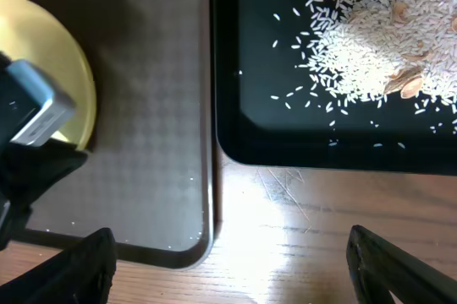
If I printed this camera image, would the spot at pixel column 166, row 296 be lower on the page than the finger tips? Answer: Yes.
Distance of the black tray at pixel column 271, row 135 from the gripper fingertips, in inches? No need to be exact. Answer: It's 6 inches.
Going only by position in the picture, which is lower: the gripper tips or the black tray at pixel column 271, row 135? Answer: The gripper tips are lower in the picture.
